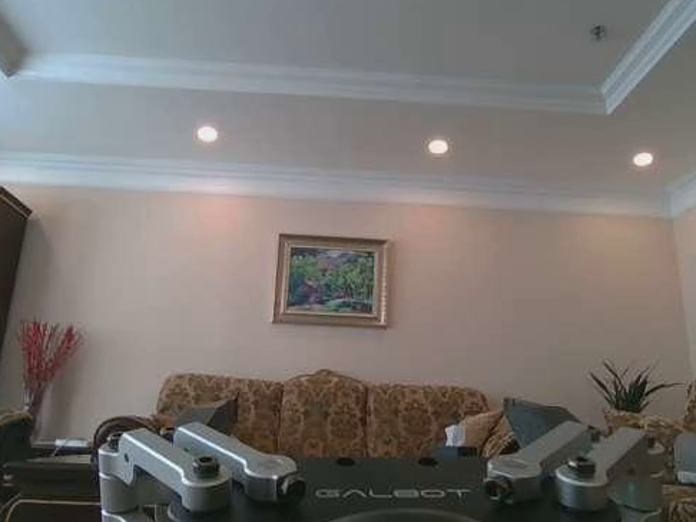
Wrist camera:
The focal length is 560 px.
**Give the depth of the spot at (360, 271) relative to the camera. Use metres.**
Approximately 3.98m

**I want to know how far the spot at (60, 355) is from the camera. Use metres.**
Approximately 3.61m

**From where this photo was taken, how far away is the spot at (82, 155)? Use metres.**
Approximately 4.08m

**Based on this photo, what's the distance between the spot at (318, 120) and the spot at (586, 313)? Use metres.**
Approximately 2.31m

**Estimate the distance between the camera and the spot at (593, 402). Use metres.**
Approximately 3.76m

